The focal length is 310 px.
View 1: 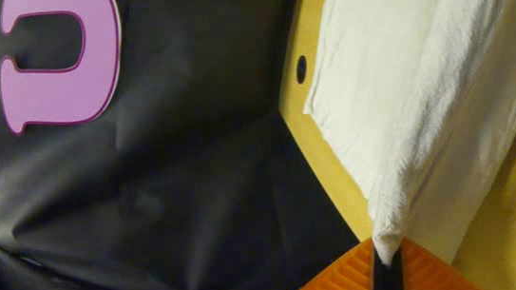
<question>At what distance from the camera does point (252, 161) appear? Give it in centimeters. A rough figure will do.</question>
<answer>71 cm.</answer>
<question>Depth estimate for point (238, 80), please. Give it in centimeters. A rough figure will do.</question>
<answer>62 cm.</answer>
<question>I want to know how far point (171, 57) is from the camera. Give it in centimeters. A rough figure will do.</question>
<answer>54 cm.</answer>
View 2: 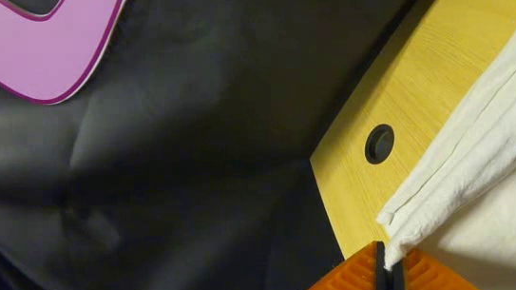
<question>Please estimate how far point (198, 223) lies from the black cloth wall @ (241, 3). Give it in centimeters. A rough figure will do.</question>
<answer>36 cm.</answer>
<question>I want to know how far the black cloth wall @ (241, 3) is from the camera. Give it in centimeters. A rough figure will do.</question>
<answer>30 cm.</answer>
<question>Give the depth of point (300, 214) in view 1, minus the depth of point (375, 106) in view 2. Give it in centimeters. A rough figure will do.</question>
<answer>37 cm.</answer>
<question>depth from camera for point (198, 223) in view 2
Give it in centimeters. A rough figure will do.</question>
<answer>48 cm.</answer>
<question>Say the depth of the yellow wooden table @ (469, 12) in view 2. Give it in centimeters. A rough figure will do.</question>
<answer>26 cm.</answer>
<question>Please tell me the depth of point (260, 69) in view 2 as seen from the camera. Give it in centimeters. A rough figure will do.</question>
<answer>36 cm.</answer>
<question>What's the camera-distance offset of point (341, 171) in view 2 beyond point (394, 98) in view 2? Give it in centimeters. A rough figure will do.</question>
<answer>7 cm.</answer>
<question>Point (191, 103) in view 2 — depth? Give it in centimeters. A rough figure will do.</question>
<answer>36 cm.</answer>
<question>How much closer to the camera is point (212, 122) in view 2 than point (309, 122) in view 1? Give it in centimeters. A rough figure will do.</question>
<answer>13 cm.</answer>
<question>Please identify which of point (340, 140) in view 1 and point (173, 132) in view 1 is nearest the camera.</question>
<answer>Point (340, 140) in view 1.</answer>
